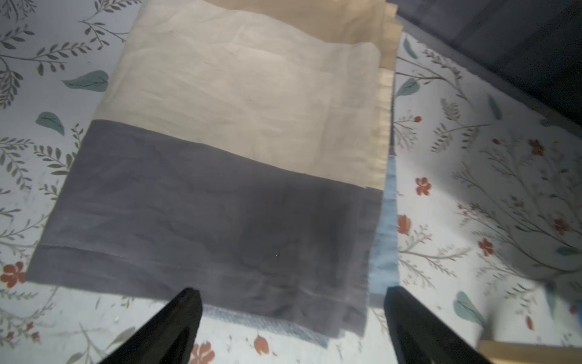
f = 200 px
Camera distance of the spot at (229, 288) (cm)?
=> Looks like 13.0cm.
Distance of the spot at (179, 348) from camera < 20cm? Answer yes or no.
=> yes
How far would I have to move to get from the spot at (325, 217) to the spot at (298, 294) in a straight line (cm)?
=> Best guess: 5.2cm.
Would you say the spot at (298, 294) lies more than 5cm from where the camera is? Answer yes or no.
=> yes
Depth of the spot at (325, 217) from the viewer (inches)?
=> It's about 5.9in away.
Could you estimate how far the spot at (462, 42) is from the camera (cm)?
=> Depth: 24.9cm.
